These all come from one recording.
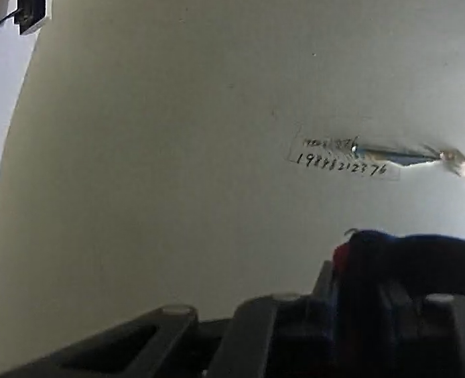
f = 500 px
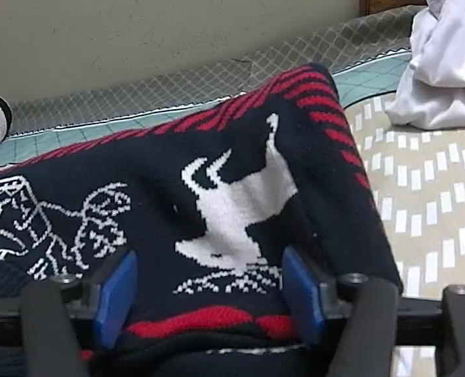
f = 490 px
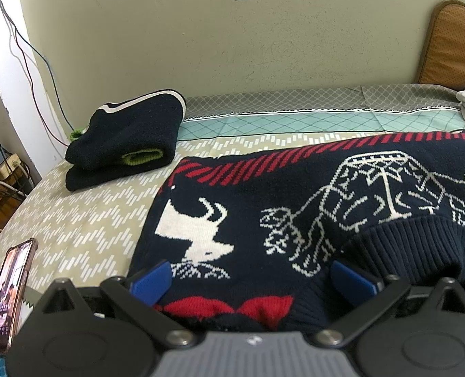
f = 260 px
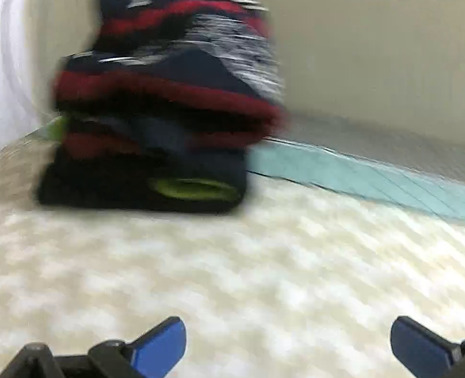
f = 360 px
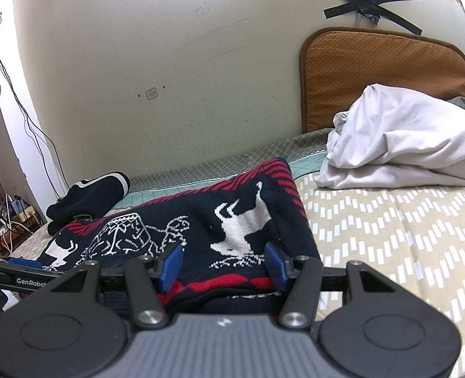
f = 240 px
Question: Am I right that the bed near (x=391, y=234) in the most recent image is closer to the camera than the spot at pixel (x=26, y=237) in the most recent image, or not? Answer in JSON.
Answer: {"result": true}

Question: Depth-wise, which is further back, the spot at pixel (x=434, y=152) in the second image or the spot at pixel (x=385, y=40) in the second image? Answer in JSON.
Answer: {"result": "spot at pixel (x=385, y=40) in the second image"}

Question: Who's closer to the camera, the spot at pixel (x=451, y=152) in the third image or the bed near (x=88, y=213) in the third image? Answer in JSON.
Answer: {"result": "spot at pixel (x=451, y=152) in the third image"}

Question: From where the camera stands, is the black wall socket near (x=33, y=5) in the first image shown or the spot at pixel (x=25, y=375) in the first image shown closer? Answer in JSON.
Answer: {"result": "spot at pixel (x=25, y=375) in the first image shown"}

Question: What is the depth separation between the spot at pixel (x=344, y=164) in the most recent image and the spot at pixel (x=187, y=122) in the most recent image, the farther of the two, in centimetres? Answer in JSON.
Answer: {"result_cm": 23.5}

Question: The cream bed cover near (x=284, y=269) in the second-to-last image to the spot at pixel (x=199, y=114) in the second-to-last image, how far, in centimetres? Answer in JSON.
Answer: {"result_cm": 13.9}

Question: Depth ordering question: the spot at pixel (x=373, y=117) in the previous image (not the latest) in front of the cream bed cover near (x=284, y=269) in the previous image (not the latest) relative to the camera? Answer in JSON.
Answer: {"result": false}

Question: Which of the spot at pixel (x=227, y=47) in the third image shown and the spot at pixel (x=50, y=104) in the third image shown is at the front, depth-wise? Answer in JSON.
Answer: {"result": "spot at pixel (x=227, y=47) in the third image shown"}

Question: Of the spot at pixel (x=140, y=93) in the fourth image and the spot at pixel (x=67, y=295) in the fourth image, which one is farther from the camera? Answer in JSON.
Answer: {"result": "spot at pixel (x=140, y=93) in the fourth image"}

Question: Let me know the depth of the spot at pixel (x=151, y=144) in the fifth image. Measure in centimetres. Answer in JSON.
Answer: {"result_cm": 51.2}

